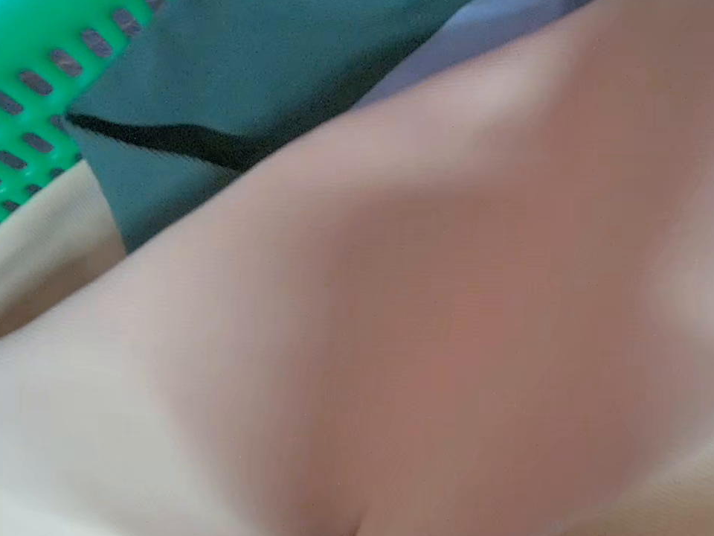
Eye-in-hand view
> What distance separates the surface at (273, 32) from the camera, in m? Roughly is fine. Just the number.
0.11
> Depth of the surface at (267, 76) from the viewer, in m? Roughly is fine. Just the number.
0.11
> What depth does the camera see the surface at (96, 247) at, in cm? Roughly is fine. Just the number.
13
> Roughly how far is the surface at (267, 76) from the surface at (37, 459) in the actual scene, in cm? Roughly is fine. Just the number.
10
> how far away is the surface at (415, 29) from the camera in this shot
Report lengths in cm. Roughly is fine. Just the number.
11
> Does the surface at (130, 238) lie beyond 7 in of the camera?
No.
